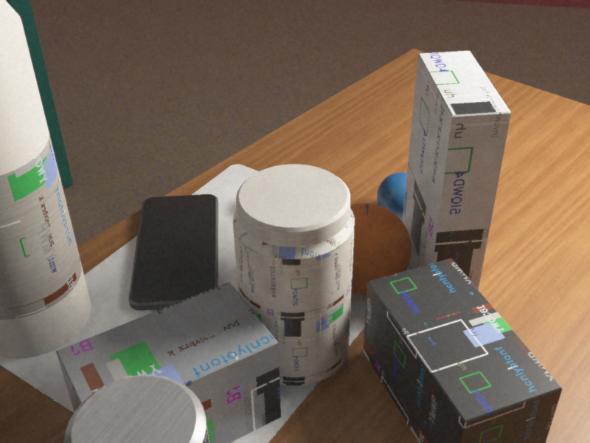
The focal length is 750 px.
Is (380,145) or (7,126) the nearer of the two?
(7,126)

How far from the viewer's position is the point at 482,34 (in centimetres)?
259.4

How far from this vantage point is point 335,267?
18.22 inches

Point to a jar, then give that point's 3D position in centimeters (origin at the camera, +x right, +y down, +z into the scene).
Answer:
[297, 265], at (0.2, 2.6, 44.9)

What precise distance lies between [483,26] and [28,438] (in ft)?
8.04

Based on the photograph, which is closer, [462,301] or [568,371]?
[462,301]

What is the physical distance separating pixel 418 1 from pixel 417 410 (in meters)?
2.58

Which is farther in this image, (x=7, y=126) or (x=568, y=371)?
(x=568, y=371)

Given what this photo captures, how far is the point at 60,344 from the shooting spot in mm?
554

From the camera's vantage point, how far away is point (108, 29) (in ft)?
8.74

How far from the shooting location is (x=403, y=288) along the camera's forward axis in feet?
1.64

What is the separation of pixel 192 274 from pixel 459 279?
0.712 ft

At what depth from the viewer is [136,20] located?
272.9cm

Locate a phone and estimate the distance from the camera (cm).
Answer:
(175, 250), 62.8 cm

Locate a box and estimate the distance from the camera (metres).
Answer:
(454, 360), 0.448 metres

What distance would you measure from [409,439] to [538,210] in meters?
0.29

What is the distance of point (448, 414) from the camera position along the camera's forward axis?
0.43 metres

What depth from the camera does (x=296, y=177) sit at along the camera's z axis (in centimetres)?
47.8

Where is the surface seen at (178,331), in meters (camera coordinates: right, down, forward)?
(-0.072, 0.068, 0.464)

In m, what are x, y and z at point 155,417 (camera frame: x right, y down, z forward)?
(-0.066, 0.092, 0.354)
